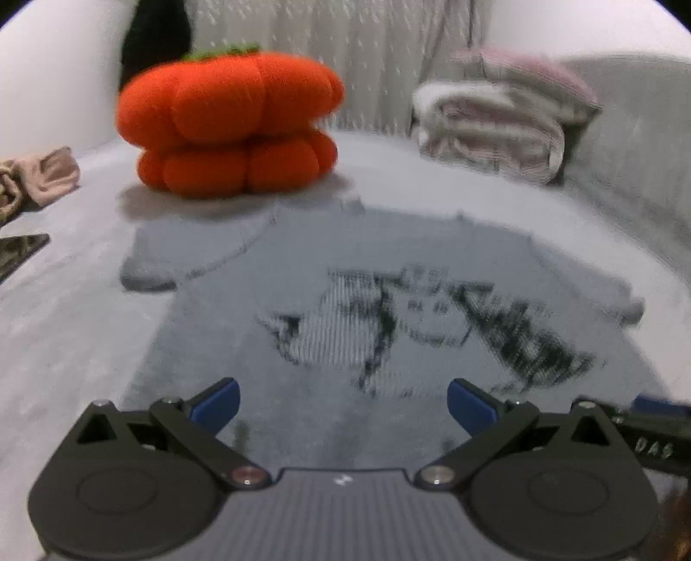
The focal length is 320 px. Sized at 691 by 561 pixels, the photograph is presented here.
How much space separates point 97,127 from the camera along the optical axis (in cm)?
155.1

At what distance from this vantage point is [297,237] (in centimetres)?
34.2

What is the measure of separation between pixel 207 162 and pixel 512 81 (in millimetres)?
979

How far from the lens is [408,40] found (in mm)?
1673

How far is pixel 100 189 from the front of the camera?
47.8 cm

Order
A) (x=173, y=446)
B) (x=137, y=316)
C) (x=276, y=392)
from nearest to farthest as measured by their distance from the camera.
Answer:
(x=173, y=446)
(x=276, y=392)
(x=137, y=316)

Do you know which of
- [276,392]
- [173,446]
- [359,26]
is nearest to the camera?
[173,446]

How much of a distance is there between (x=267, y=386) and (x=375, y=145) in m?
1.078

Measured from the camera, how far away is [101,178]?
1.813 ft

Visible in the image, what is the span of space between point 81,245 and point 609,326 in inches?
24.60

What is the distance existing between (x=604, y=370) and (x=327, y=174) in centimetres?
56.4

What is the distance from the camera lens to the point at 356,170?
66.5 cm

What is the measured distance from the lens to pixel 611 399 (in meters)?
0.180

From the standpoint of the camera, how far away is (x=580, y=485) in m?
0.044

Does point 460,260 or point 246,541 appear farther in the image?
point 460,260

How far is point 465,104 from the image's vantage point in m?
0.800

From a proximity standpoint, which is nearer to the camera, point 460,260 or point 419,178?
point 460,260

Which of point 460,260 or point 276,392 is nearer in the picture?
point 276,392

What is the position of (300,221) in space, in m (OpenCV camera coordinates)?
(-0.050, -0.097, 0.378)

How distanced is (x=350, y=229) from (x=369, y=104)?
208.1 centimetres

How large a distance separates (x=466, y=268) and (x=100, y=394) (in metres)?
0.345

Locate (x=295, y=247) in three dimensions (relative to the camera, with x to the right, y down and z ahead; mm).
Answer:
(-47, -56, 321)

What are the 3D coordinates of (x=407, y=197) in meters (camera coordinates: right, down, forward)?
(0.113, -0.181, 0.530)
